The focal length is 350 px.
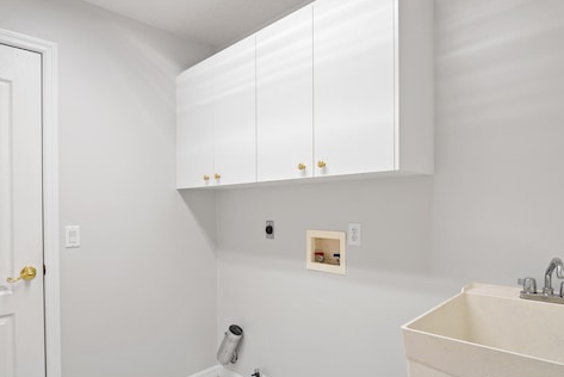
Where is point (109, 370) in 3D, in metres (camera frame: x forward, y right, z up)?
(2.05, -1.04, -1.10)

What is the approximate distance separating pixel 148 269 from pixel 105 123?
939 millimetres

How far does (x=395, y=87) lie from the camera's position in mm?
1320

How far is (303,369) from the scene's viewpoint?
78.9 inches

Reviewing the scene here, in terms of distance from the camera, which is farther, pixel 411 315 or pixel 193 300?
pixel 193 300

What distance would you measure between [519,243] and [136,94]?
7.21ft

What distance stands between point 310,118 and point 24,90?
1486 mm

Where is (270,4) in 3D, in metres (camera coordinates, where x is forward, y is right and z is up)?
(2.14, -0.07, 1.08)

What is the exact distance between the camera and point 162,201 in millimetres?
2343

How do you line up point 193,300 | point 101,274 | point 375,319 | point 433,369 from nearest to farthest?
point 433,369 → point 375,319 → point 101,274 → point 193,300

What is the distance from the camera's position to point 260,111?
6.02ft

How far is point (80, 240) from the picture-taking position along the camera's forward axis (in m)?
1.98

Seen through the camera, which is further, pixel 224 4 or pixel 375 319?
pixel 224 4

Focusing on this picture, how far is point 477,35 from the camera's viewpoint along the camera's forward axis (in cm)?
145

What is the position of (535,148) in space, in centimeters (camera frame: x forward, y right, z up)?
(129, 93, 14)

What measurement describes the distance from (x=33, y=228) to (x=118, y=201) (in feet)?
1.49

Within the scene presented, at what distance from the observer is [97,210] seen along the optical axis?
2.05 meters

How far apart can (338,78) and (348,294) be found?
1.07 metres

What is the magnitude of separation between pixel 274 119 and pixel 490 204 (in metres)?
1.02

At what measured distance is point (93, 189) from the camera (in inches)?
80.6

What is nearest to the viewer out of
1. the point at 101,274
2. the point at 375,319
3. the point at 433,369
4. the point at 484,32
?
the point at 433,369

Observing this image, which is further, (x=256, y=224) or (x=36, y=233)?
(x=256, y=224)

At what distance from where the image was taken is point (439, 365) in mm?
869
